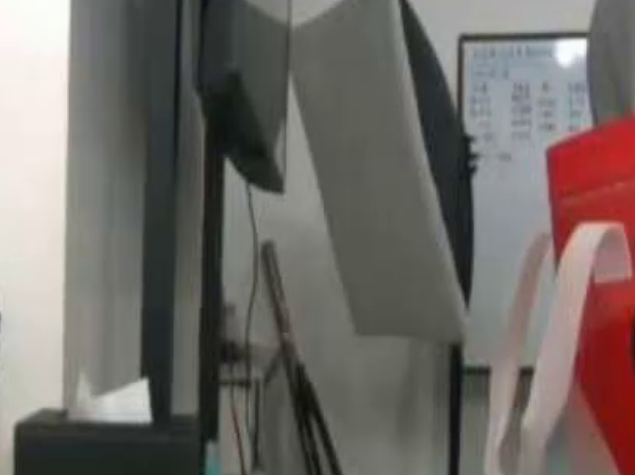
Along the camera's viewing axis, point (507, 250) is 2.87 meters out.
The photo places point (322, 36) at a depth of 2.03 meters.
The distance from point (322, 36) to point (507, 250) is 1.16 meters.
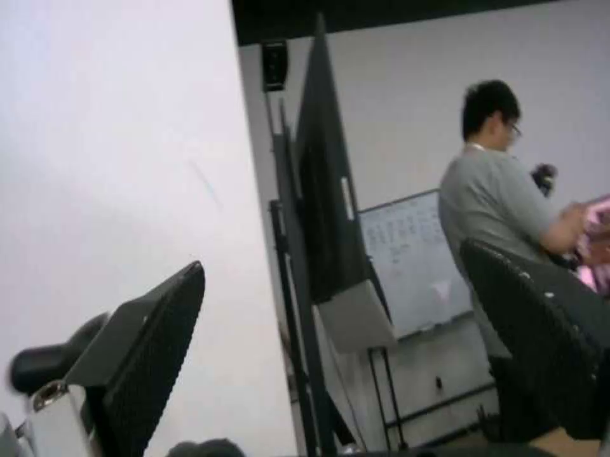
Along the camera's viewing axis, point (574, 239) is 1.02 meters out.
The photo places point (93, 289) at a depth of 0.71 meters.
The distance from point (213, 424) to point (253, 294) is 0.23 meters.
